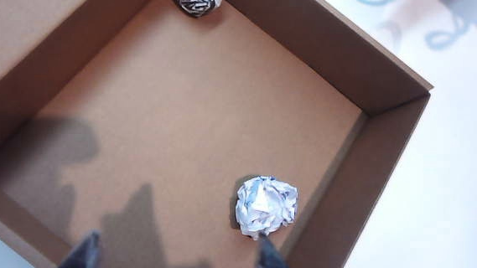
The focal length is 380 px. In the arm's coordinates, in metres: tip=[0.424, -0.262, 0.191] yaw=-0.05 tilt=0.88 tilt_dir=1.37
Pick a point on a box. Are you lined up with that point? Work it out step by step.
Box: at (114, 114)
Going straight down, the gripper lands at: (152, 239)
Error right in the picture ~ -0.031 m
Error up in the picture ~ 0.077 m
Picture right, in the arm's axes = (cos(yaw), sin(yaw)) = (cos(-0.05), sin(-0.05)) = (0.999, -0.050)
Picture up, in the arm's axes = (-sin(yaw), cos(yaw)) = (0.050, 0.999)
Move = error right * picture right + error up * picture up = -0.031 * (0.999, -0.050) + 0.077 * (0.050, 0.999) = (-0.027, 0.078) m
New position = tip + move = (0.424, -0.262) + (-0.027, 0.078) = (0.397, -0.184) m
Length of the move = sqrt((-0.027)**2 + 0.078**2) = 0.083 m
Lined up (within 0.02 m)? 0.083 >= 0.02, so no
